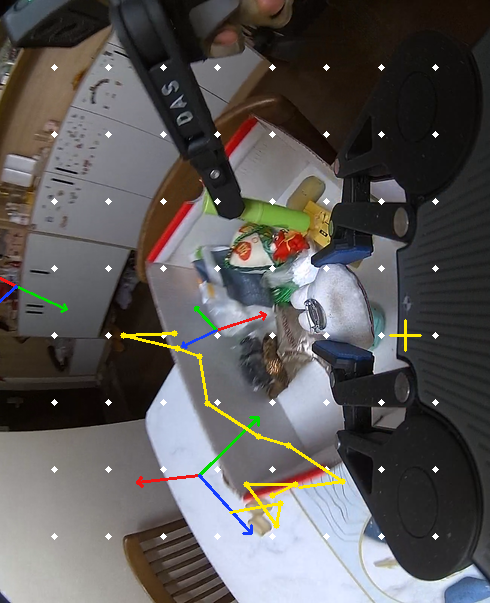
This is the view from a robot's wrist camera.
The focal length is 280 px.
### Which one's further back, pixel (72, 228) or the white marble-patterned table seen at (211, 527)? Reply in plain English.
Pixel (72, 228), it's more distant.

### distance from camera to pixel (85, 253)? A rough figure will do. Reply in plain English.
Depth: 1.7 m.

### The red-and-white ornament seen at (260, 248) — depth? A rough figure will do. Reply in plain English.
Somewhere near 0.3 m.

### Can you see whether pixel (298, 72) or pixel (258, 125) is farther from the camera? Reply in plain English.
The farther one is pixel (298, 72).

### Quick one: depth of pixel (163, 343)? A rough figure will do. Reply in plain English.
Roughly 1.9 m.

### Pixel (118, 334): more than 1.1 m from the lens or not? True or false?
True.

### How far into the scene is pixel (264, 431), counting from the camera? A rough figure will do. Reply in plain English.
0.3 m, roughly.

